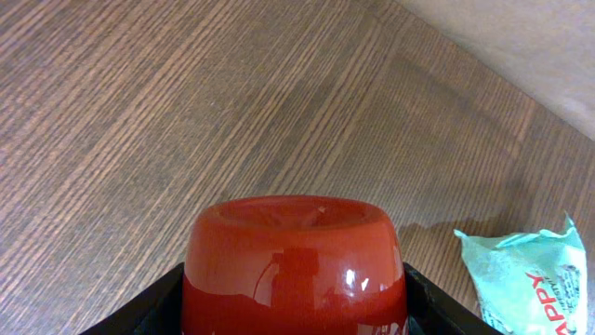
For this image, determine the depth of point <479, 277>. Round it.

about 15 centimetres

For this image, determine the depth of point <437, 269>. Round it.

about 17 centimetres

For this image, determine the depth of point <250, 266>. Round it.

about 6 centimetres

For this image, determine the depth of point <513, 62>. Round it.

about 20 centimetres

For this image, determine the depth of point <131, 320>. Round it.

about 6 centimetres

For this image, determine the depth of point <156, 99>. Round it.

about 15 centimetres

